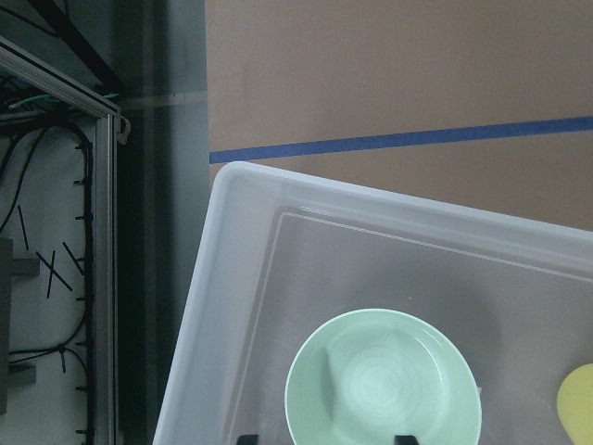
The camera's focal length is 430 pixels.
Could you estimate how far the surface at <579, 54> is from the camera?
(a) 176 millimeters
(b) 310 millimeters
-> b
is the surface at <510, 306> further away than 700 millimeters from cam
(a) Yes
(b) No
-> b
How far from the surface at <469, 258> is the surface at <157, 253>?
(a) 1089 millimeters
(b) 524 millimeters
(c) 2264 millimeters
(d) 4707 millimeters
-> a
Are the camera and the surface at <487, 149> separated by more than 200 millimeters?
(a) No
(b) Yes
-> b
